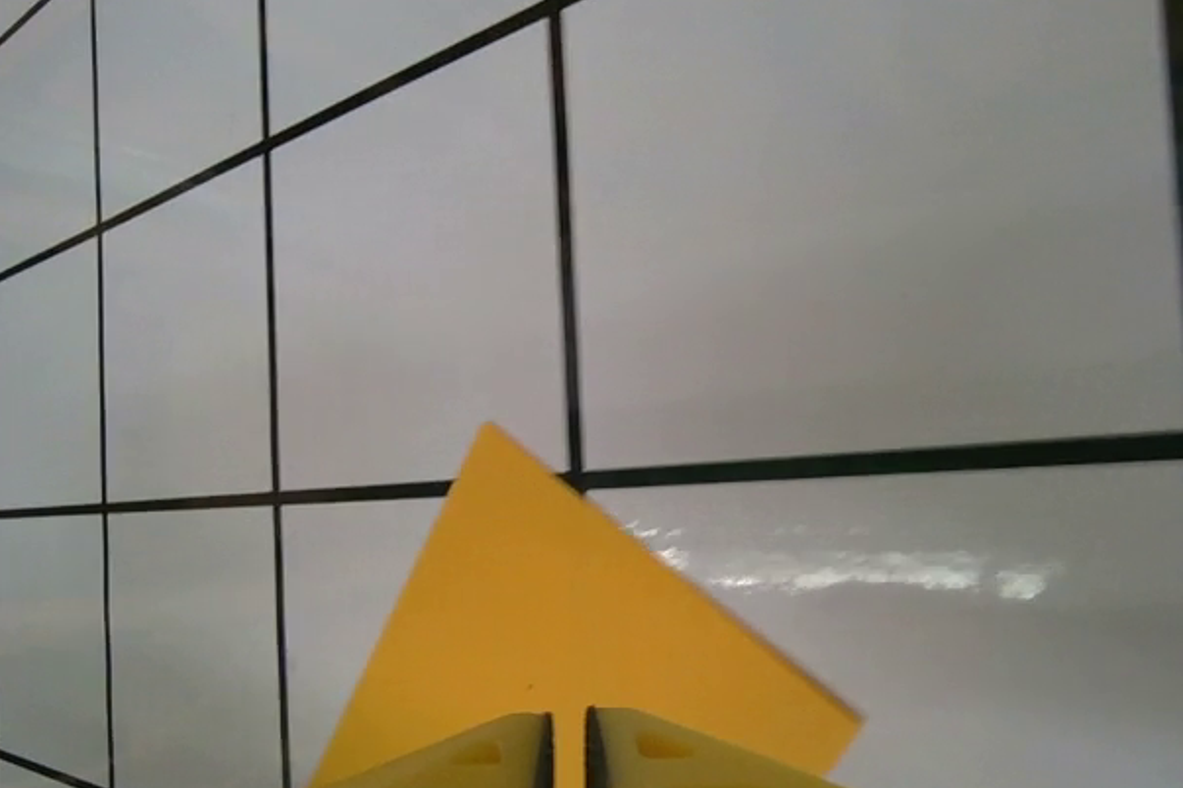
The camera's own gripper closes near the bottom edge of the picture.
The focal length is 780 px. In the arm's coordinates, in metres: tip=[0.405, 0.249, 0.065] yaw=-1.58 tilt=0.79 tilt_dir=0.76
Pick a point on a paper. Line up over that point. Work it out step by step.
Paper: at (575, 614)
Where the gripper would land: (745, 674)
Error right in the picture ≈ -0.036 m
Error up in the picture ≈ 0.009 m
Picture right, in the arm's axes = (cos(yaw), sin(yaw)) = (cos(-1.58), sin(-1.58)) = (-0.009, -1.000)
Picture up, in the arm's axes = (-sin(yaw), cos(yaw)) = (1.000, -0.009)
Move = error right * picture right + error up * picture up = -0.036 * (-0.009, -1.000) + 0.009 * (1.000, -0.009) = (0.009, 0.036) m
New position = tip + move = (0.405, 0.249) + (0.009, 0.036) = (0.414, 0.285) m
Length of the move = sqrt(0.009^2 + 0.036^2) = 0.037 m
Already lined up (within 0.02 m)? 0.037 >= 0.02, so no
